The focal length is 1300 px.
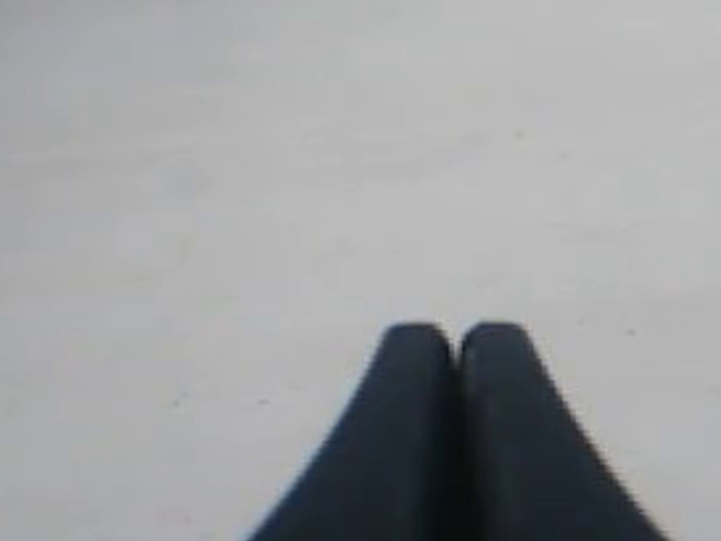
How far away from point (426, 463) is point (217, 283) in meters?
0.384

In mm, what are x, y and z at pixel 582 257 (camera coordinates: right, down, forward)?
(75, -4, 441)

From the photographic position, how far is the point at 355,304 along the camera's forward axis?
448mm

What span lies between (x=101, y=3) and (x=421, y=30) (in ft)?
0.644

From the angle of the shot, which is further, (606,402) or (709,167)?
(709,167)

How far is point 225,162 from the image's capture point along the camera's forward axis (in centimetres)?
53.9

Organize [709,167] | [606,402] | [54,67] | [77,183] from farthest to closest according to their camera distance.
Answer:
[54,67] > [77,183] > [709,167] > [606,402]

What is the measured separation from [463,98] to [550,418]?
44.9cm

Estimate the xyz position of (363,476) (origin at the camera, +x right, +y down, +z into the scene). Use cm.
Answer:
(0.0, 1.4, 9.2)

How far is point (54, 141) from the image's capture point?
582 mm

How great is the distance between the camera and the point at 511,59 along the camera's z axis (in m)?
0.557

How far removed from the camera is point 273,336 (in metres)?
0.445

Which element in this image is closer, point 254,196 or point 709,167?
point 709,167

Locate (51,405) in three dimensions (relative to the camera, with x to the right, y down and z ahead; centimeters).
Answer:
(-9.9, 4.2, 44.2)

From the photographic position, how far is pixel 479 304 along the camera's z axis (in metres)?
0.434

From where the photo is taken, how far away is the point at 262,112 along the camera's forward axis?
0.566 metres

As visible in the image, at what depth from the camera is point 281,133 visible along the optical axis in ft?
1.799

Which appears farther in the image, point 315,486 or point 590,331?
point 590,331

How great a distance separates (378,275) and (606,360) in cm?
9.2

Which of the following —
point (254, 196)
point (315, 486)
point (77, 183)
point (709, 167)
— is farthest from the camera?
point (77, 183)

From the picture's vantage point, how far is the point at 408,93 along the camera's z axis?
21.75 inches

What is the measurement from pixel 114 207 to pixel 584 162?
0.188m

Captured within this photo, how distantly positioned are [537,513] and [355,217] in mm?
403
